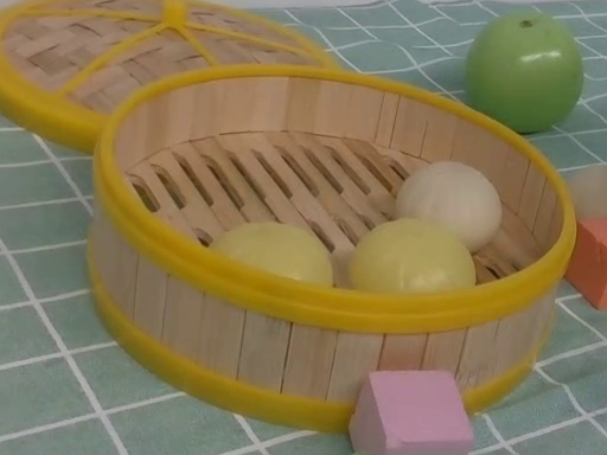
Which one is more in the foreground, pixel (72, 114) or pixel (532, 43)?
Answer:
pixel (72, 114)
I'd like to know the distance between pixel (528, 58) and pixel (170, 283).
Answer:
Estimated: 0.358 m.
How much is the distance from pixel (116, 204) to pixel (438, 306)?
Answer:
0.129 m
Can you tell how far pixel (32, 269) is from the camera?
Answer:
That's 0.478 m.
